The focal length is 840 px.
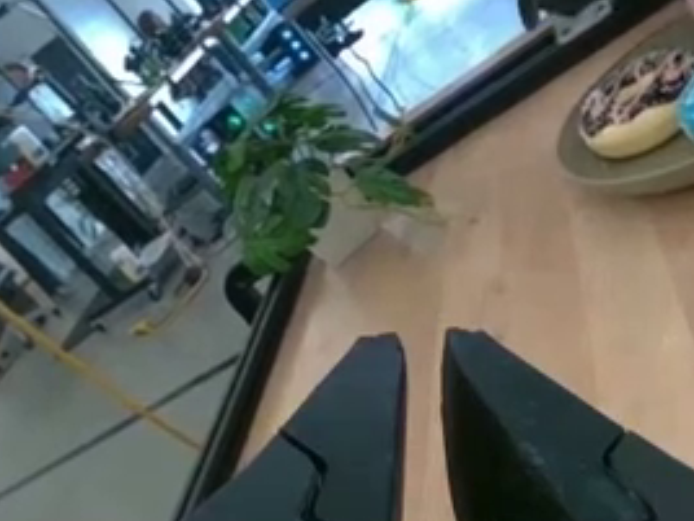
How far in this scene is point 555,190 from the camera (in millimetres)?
514

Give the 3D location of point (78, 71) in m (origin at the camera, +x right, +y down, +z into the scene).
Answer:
(-1.342, -0.947, 4.117)

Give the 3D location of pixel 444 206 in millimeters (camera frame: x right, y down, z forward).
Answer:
(70, -40, 611)

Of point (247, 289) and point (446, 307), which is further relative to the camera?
point (247, 289)

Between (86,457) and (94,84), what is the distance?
6.594 ft

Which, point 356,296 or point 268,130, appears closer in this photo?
point 356,296

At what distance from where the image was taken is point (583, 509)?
0.063 meters

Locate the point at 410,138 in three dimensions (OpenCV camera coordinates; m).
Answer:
(0.054, -0.105, 0.719)

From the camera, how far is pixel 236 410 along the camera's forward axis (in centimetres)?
56.8

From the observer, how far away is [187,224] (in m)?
3.853

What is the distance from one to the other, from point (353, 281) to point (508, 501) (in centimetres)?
54.1

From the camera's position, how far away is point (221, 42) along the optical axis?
378.3 cm

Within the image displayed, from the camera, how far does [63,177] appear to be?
374.4 cm

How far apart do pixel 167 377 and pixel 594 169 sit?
2687 mm

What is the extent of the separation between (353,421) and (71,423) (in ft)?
11.129

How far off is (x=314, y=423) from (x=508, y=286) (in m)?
0.404

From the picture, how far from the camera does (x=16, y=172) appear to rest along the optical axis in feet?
12.762

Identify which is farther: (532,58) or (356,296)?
(532,58)

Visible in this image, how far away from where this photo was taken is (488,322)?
0.458m

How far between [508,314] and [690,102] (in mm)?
143

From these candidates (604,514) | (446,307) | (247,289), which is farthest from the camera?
(247,289)

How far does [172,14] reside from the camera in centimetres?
411.8

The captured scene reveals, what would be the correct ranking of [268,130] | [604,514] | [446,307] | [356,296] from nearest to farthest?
[604,514]
[446,307]
[356,296]
[268,130]
